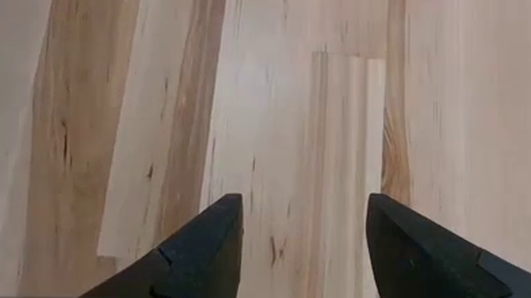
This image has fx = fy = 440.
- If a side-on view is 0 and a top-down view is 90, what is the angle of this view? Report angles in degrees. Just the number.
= 78
